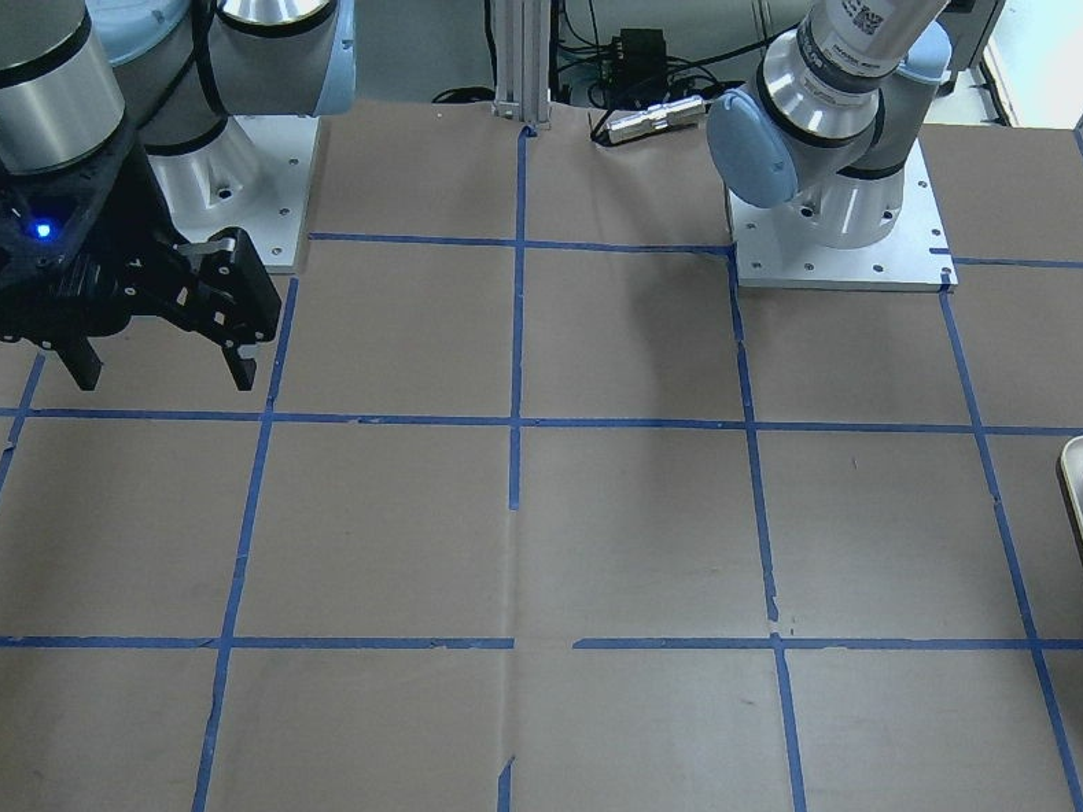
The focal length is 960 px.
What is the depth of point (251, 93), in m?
0.940
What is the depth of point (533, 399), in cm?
98.5
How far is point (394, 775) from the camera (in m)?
0.792
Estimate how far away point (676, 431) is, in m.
0.980
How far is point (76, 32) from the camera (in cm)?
38.6
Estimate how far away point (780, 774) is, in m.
0.807
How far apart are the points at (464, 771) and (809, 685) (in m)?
0.310
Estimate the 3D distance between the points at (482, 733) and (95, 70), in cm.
57.2
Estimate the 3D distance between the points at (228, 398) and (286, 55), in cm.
33.4
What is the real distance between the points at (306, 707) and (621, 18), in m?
2.081
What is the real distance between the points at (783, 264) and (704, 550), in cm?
37.9
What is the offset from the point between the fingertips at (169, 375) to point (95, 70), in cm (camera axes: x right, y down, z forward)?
4.2, -10.6, -16.8
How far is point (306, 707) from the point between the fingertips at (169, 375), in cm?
35.8
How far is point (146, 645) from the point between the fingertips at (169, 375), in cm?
36.1
